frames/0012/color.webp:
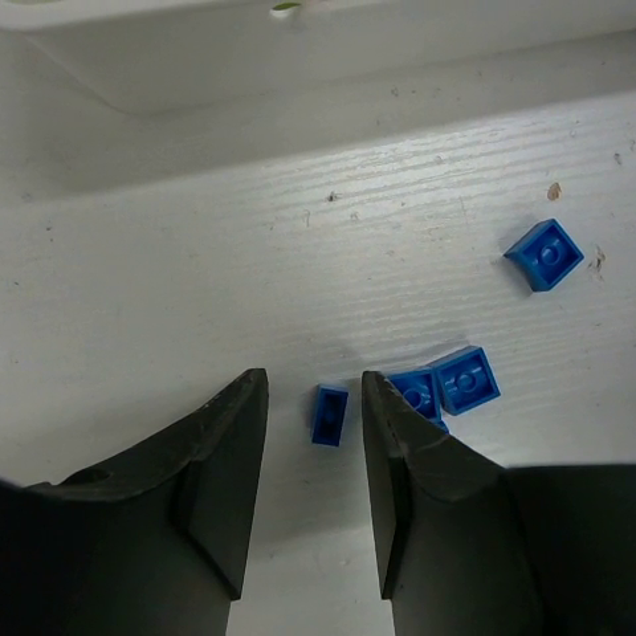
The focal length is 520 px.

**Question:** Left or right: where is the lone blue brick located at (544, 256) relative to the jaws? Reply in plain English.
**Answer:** It's right for the lone blue brick located at (544, 256).

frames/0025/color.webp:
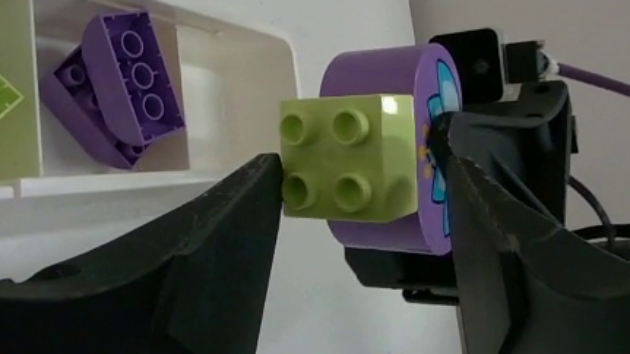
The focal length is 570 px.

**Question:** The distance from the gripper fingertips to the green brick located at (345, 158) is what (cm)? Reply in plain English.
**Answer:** Distance is 0.9 centimetres.

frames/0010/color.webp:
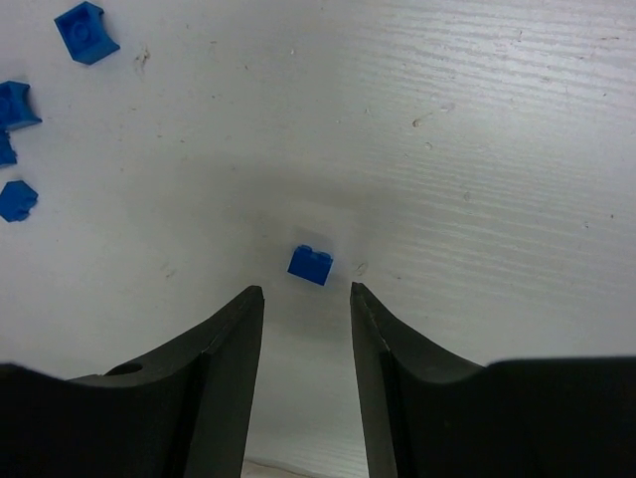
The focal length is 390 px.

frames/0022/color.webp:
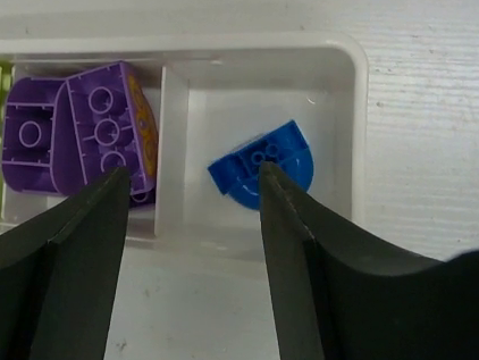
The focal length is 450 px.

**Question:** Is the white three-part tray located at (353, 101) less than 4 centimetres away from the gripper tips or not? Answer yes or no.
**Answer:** No

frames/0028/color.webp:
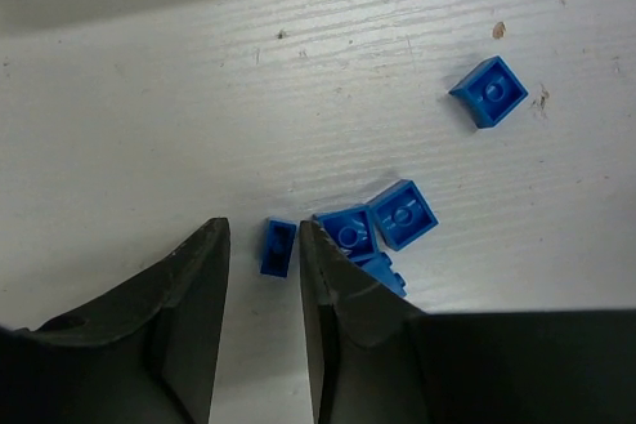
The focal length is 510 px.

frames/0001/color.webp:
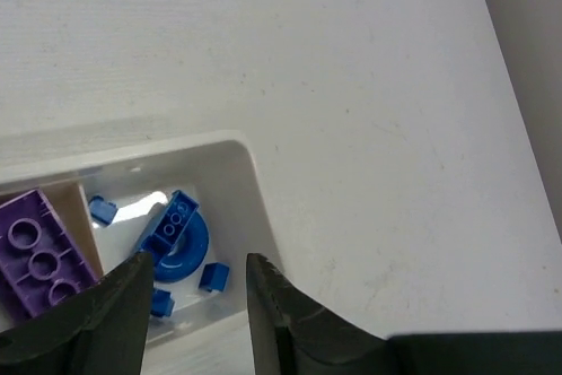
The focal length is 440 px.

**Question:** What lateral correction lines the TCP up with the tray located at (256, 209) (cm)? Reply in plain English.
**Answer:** Probably 2.5 centimetres right.

